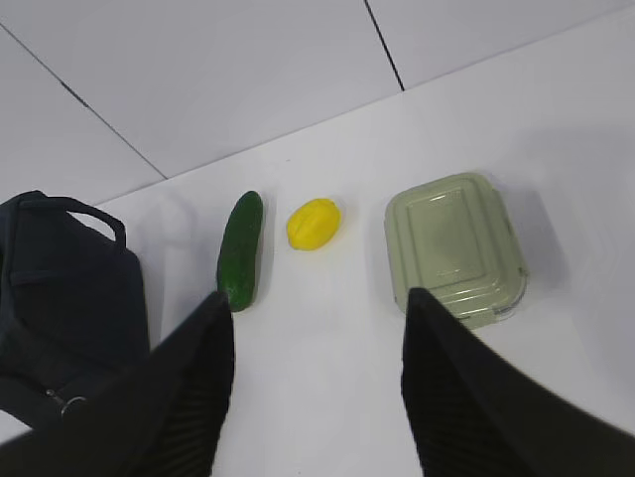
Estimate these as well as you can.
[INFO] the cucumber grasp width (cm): 4.6
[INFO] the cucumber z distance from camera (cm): 54.8
